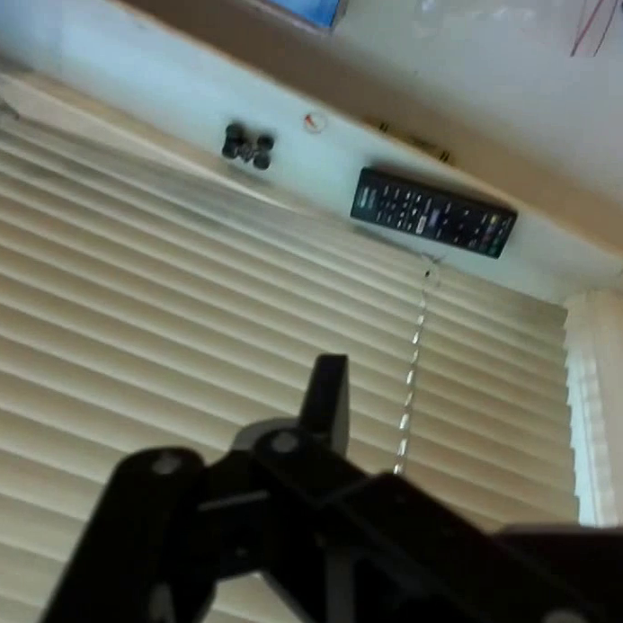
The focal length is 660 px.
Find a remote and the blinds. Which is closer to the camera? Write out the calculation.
Remote: pixel (433, 212), depth: about 53.7 cm
Blinds: pixel (86, 325), depth: about 39.9 cm
Compare the depths: 39.9 < 53.7
Closer to the camera: blinds
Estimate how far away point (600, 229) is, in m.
0.62
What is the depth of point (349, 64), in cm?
54.0
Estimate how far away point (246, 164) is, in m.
0.54
